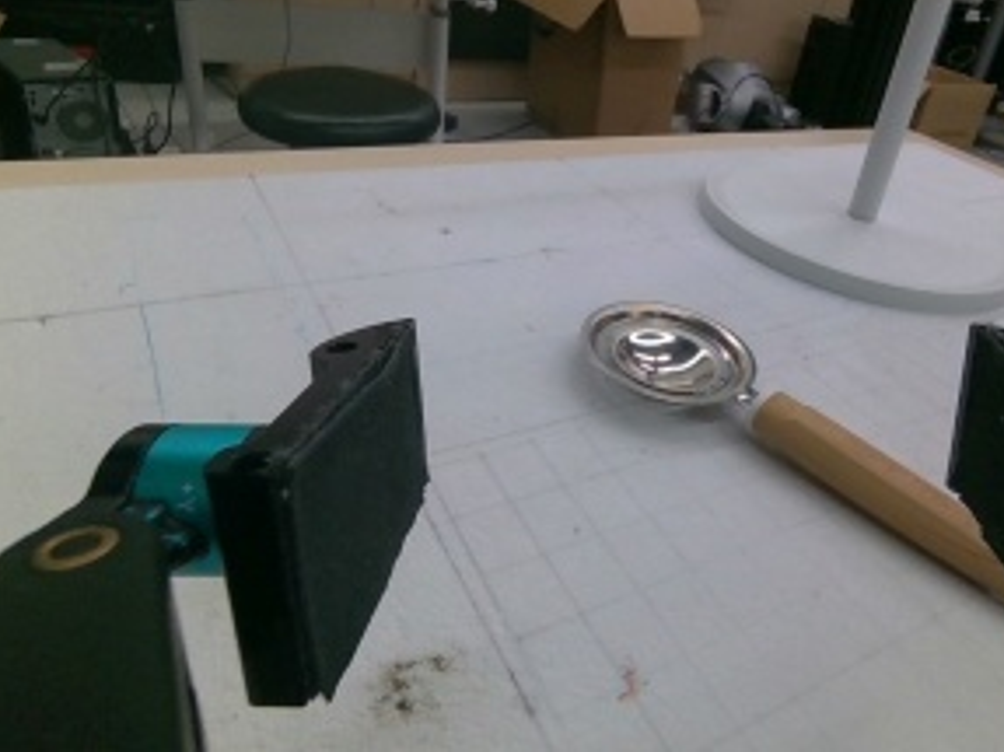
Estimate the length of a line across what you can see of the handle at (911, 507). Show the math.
True size ≈ 1.9 cm
Edges: (897, 530), (927, 483)
Apparent size = √((927 − 897)² + (530 − 483)²) = 56 px
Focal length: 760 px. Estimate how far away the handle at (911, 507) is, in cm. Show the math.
Distance from the camera = focal length × true size / apparent size = 760 × 1.9 / 56 = 25.8 cm
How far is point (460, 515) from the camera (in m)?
0.238
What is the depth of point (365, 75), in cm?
133.1
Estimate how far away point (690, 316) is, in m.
0.343
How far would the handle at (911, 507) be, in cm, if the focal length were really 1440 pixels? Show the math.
Distance from the camera = focal length × true size / apparent size = 1440 × 1.9 / 56 = 48.9 cm
